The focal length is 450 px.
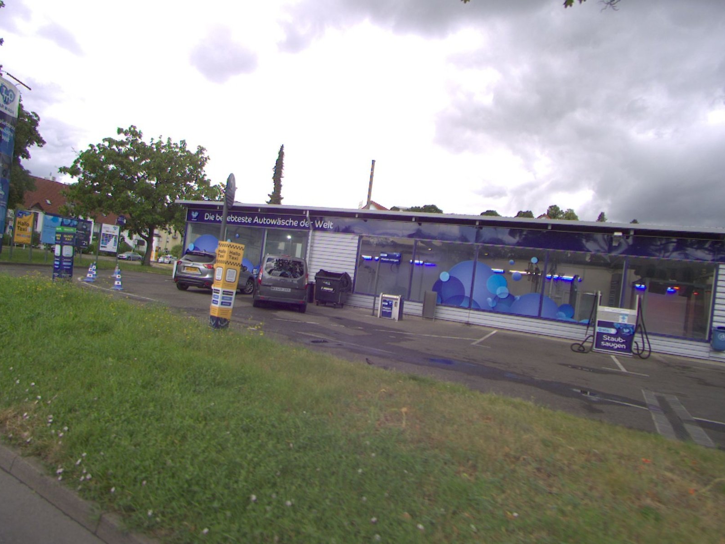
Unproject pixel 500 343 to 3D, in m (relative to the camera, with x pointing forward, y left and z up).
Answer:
(13.50, -4.12, -2.06)

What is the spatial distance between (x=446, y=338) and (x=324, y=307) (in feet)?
22.3

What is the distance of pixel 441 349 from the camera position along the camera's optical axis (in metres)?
10.6

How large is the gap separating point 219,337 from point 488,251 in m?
15.7

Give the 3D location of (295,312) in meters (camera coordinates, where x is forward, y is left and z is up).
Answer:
(15.07, 2.27, -1.33)

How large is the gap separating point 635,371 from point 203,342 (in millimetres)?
10394

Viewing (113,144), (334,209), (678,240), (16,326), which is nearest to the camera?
(16,326)

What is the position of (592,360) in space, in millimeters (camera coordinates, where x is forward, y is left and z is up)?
(12144, -6141, -2295)

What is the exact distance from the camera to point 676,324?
18.5 meters

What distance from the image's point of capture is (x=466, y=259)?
19532 millimetres

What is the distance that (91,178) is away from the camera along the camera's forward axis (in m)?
31.9

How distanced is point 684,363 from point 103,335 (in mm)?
15605

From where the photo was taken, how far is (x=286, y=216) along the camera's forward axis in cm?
2098

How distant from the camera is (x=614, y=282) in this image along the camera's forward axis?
19.6 metres

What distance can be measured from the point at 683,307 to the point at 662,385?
11.0 m

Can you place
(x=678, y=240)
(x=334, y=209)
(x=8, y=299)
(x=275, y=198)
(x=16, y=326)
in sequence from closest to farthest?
1. (x=16, y=326)
2. (x=8, y=299)
3. (x=678, y=240)
4. (x=334, y=209)
5. (x=275, y=198)

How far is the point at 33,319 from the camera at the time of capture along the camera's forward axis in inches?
235

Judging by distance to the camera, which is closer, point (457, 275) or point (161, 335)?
point (161, 335)

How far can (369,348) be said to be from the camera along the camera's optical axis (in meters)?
9.26

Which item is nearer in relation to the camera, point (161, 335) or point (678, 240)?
point (161, 335)

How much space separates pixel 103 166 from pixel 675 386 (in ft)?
124

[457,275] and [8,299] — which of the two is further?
[457,275]

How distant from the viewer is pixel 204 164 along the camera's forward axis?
33.8 meters
